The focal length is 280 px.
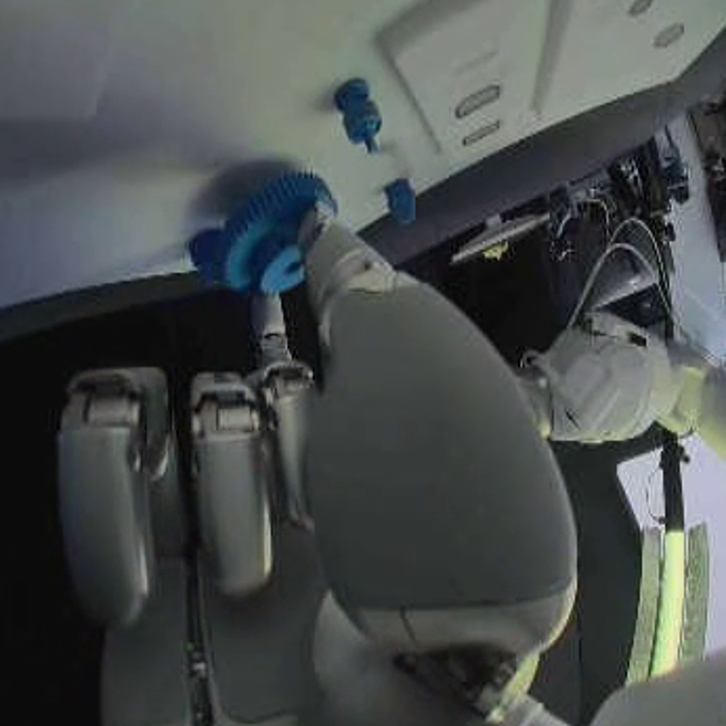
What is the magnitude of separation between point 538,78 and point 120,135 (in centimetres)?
18.4

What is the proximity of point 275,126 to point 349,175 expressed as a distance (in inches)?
2.82

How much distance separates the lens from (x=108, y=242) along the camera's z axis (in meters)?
0.09

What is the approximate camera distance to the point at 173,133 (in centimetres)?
6.6

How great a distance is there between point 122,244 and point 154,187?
0.04 m

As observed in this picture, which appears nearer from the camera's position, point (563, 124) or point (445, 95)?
point (445, 95)

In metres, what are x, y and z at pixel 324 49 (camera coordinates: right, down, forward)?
(-0.010, -0.076, 0.064)

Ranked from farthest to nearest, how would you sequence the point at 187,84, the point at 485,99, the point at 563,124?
the point at 563,124, the point at 485,99, the point at 187,84

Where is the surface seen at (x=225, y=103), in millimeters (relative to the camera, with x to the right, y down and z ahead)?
(-42, -65, 67)

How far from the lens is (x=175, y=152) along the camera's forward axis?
0.242ft

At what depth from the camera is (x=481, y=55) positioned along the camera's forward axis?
8.1 cm

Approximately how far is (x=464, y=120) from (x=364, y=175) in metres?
0.07

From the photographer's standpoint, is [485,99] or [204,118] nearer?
[204,118]

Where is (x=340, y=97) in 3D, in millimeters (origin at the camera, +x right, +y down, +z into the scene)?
(-7, -78, 86)

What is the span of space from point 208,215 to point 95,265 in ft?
0.22

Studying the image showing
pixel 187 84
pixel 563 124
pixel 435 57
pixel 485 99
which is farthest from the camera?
pixel 563 124

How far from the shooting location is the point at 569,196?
3.059 ft

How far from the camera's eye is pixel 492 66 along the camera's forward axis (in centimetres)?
8.8

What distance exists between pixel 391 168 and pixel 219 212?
110 mm

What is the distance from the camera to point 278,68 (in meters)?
0.06

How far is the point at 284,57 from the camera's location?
6.1cm

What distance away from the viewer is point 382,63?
0.08 metres

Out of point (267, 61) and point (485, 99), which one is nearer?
point (267, 61)
